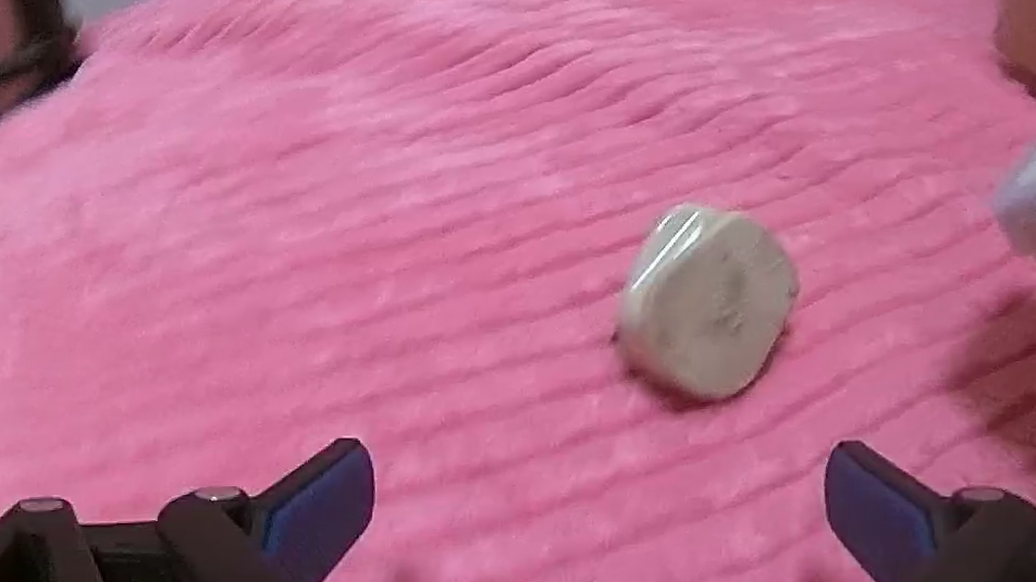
Does the cream-coloured plug near <710, 301> have a width larger than 0.019 metres? Write 1 for yes and 0 for no. -> 1
Considering only horizontal position, should the cream-coloured plug near <710, 301> be moved right or left to be centred in the frame? -> left
